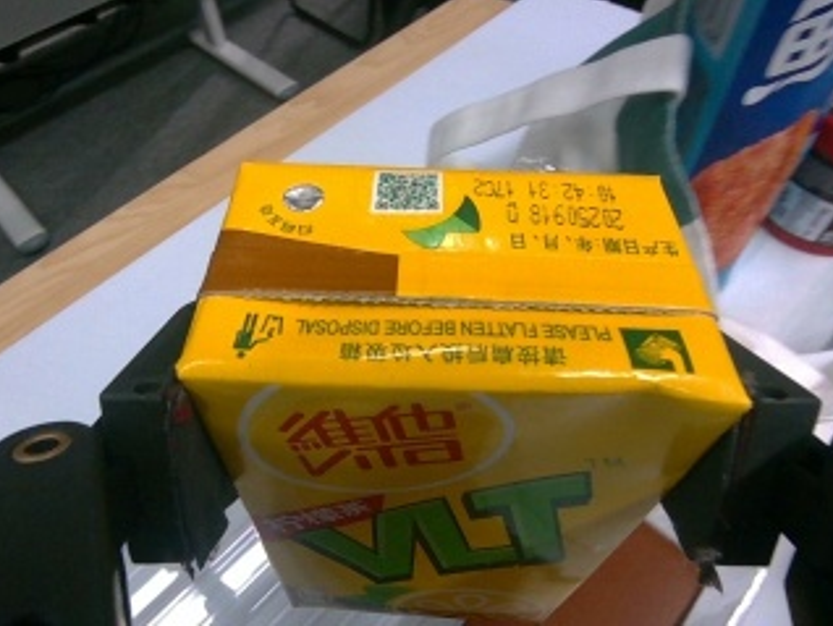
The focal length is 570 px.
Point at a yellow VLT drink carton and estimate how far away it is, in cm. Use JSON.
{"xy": [459, 430], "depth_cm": 7.4}
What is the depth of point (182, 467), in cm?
7.2
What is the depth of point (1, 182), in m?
1.383
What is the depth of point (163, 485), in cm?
7.2
